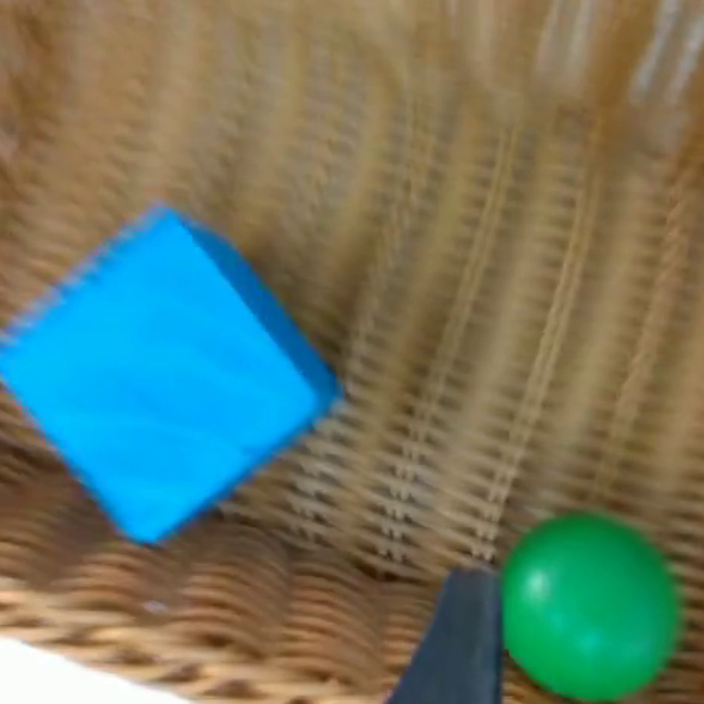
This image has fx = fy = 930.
- If a vertical line swept across the image from right to left, which would it hit last: the green ball or the blue block seen at (x=163, y=371)?
- the blue block
- With the camera held level facing north, which way from centre lies the green ball, west or east?
- east
